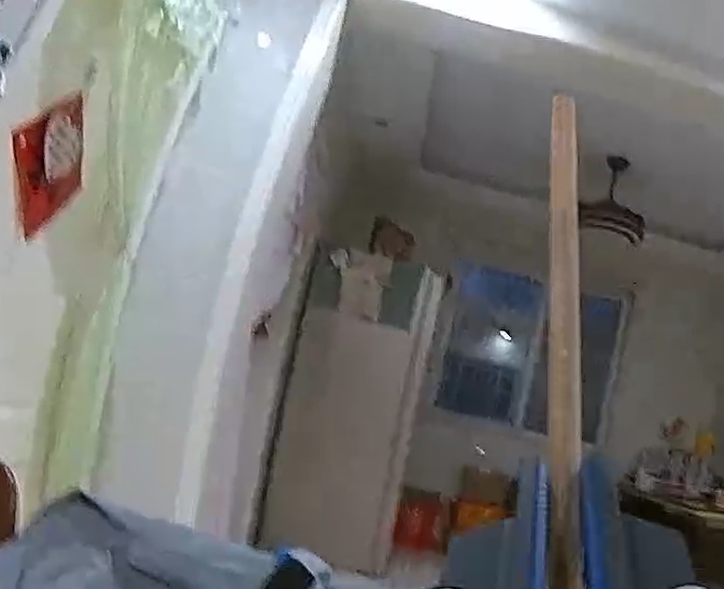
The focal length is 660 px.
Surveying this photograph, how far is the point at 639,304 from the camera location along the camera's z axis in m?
4.38

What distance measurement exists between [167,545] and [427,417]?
388.5cm

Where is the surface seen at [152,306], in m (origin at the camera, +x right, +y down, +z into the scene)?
(-0.776, 0.039, 2.343)

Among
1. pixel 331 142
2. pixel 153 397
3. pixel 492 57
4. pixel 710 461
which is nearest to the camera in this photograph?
pixel 153 397

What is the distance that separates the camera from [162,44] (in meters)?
2.13

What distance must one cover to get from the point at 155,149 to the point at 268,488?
2.03 metres

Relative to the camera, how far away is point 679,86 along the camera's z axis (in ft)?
7.42

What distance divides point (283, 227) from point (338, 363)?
1.11 metres

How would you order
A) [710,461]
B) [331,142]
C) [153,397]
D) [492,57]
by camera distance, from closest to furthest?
[153,397], [492,57], [331,142], [710,461]

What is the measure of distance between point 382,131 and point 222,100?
165.8cm

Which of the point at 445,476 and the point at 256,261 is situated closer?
the point at 256,261

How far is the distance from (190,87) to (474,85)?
1.56 m

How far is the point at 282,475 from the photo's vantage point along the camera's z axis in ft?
11.81

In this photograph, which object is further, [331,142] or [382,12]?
[331,142]

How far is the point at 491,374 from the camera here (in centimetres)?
443.2

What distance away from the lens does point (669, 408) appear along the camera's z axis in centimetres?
421.8

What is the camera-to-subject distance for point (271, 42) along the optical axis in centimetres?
252.4

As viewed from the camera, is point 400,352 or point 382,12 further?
point 400,352

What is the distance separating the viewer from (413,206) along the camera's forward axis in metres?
4.61

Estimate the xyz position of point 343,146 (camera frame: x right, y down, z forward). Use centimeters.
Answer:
(-12.6, -83.1, 373.6)

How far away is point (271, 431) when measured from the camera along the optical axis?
11.834 ft

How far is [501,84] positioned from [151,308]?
2.04 metres

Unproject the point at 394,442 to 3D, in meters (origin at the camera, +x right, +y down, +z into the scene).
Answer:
(0.160, 0.802, 3.585)
